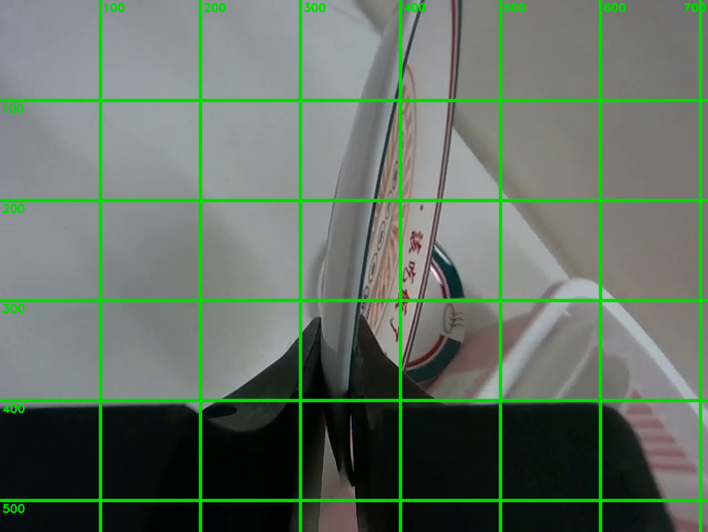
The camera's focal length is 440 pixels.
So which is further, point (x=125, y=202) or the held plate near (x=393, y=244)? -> point (x=125, y=202)
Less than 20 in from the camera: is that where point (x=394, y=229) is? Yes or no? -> yes
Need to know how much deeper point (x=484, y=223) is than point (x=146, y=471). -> 21.2 in
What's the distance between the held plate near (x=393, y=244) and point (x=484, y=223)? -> 16.6 in
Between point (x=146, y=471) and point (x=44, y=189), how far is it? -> 16.9 in
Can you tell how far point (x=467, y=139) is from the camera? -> 23.5 in
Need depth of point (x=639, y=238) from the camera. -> 20.4 in
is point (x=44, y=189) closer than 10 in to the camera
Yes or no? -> no
